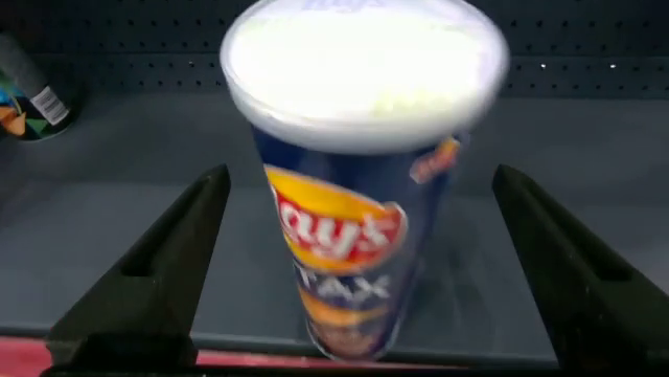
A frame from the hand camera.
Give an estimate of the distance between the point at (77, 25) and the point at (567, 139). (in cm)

Around 56.5 cm.

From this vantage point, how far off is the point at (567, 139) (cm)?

Around 37.3 cm.

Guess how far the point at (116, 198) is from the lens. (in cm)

Around 33.3 cm.

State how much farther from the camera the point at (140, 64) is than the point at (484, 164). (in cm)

Around 7.9 cm.

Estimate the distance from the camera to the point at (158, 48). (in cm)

Around 41.2 cm.

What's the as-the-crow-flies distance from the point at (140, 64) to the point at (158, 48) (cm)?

Around 3.6 cm.

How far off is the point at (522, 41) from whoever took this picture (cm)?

Around 36.8 cm.

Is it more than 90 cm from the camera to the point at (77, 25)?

No.

